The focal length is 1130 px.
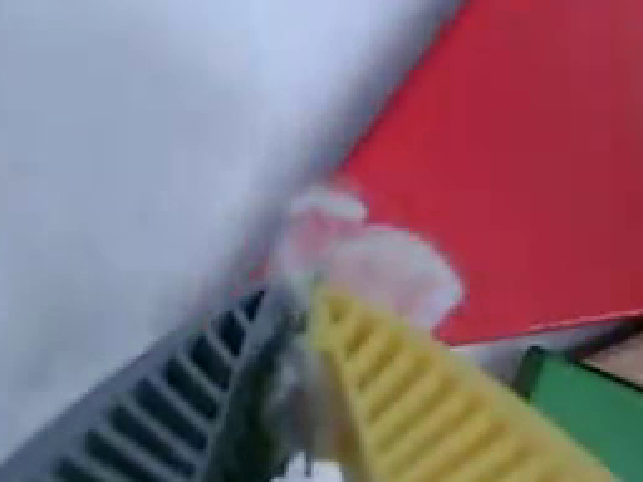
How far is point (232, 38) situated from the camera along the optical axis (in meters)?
0.15

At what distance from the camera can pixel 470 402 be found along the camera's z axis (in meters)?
0.11

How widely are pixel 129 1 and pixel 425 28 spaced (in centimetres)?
3.9

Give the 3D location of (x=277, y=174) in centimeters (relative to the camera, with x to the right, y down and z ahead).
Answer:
(-0.6, -0.9, 15.0)

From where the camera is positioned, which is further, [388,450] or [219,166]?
[219,166]

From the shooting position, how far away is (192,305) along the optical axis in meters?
0.15

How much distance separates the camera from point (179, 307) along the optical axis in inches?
5.93

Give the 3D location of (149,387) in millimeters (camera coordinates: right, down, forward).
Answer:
(-16, 13, 107)

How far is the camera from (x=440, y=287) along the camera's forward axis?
140 mm

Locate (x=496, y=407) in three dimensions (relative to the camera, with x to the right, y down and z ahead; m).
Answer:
(0.016, 0.015, 0.107)

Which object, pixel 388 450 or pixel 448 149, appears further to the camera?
pixel 448 149

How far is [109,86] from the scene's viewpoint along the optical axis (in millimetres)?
148

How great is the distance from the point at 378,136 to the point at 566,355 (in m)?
0.04

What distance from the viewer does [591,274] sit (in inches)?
5.63

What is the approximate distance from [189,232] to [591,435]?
0.189ft

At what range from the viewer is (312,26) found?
14.8 cm

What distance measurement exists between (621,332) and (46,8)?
0.09m

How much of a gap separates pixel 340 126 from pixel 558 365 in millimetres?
41

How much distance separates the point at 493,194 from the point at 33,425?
0.07m

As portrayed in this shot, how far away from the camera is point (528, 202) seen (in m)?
0.14
